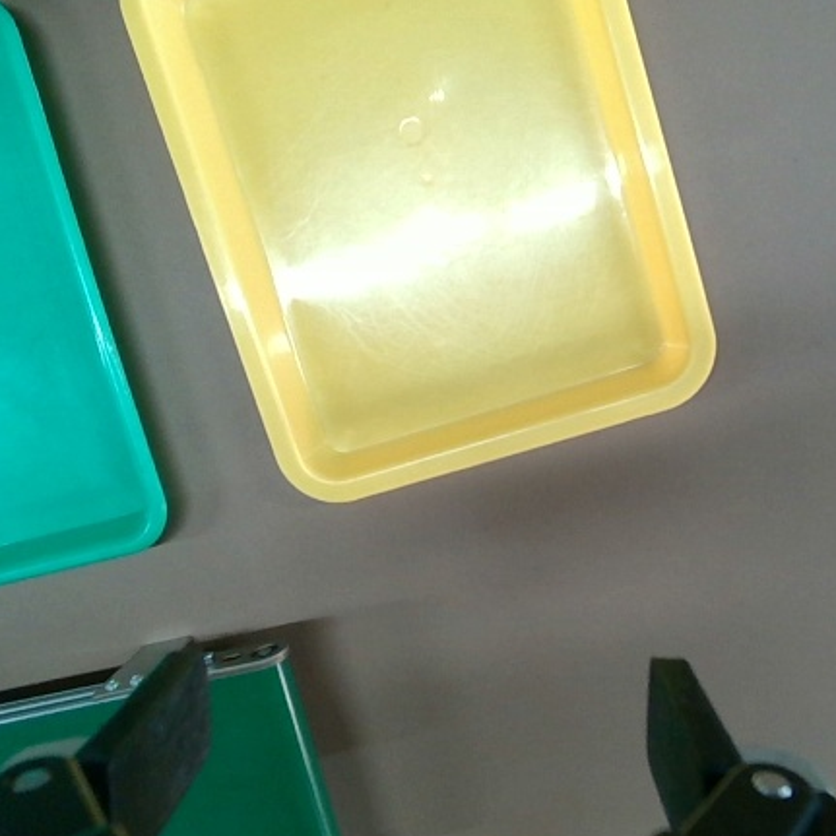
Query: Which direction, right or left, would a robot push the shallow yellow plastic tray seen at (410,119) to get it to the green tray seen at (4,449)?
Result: left
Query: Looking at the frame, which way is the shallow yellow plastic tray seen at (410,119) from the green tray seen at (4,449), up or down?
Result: up
